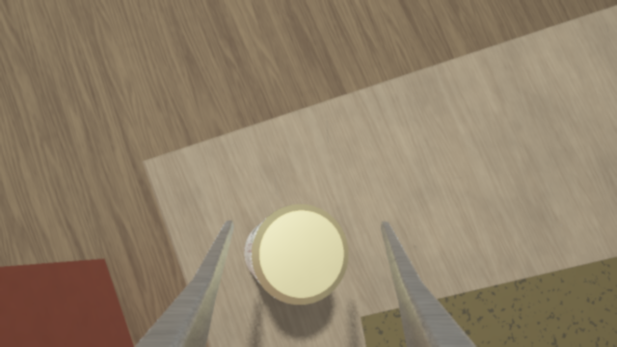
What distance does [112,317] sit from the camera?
38.01 inches

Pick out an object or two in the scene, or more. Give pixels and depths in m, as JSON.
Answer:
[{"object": "can", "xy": [298, 253], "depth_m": 0.205}]

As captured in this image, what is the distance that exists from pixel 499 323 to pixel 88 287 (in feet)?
2.848

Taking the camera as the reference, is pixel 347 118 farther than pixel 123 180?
No

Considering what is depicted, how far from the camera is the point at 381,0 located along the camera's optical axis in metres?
1.396

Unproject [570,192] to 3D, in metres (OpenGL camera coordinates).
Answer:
(0.270, -0.019, -0.402)

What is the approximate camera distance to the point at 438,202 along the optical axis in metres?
0.371

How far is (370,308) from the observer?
1.117 feet

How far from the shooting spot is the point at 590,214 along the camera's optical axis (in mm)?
401

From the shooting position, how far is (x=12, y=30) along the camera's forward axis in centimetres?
113.7

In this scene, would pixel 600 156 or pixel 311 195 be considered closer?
pixel 311 195

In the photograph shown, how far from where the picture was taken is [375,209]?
35.8cm

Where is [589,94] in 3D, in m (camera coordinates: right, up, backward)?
(0.310, 0.087, -0.430)

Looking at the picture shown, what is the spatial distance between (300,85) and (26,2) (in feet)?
2.791

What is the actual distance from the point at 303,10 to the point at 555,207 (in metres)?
1.139

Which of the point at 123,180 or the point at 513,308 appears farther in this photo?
the point at 123,180

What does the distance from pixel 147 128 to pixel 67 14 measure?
428 mm

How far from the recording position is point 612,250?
15.68 inches
